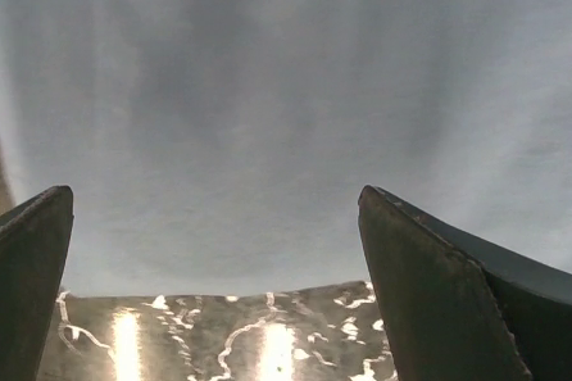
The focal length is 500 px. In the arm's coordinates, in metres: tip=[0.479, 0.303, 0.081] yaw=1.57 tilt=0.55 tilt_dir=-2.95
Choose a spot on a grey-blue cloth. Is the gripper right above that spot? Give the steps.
Grey-blue cloth: pixel (237, 22)
Spot straight below the gripper: (225, 157)
Offset right in the image ≈ 0.004 m
Offset up in the image ≈ 0.047 m
Image right, in the arm's axes = (cos(yaw), sin(yaw)) = (cos(1.57), sin(1.57)) = (0.001, 1.000)
Image up, in the arm's axes = (-sin(yaw), cos(yaw)) = (-1.000, 0.001)
Move = offset right × image right + offset up × image up = 0.004 × (0.001, 1.000) + 0.047 × (-1.000, 0.001) = (-0.047, 0.004) m
Goal = tip + move = (0.479, 0.303) + (-0.047, 0.004) = (0.432, 0.307) m
Length of the move = √((-0.047)² + 0.004²) = 0.047 m
Lined up (within 0.02 m)? 0.047 ≥ 0.02, so no
